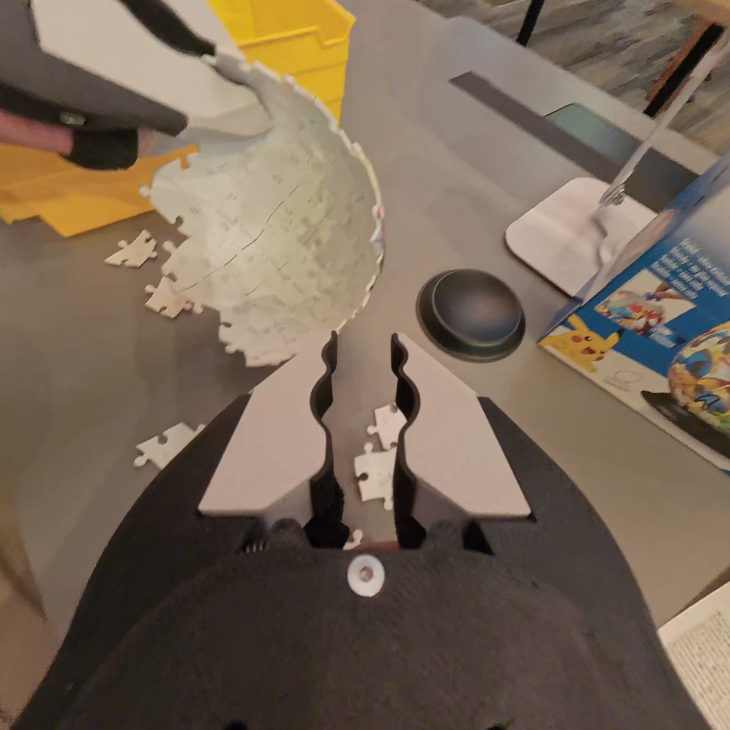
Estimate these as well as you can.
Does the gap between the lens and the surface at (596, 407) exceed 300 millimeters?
no
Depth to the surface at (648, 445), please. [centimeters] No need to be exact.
approximately 22 centimeters
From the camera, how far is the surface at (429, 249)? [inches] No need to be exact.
approximately 11 inches
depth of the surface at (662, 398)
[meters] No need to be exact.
approximately 0.21 meters
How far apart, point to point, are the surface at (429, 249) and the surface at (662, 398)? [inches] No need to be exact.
approximately 8 inches
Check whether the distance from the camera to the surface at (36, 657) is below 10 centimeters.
no
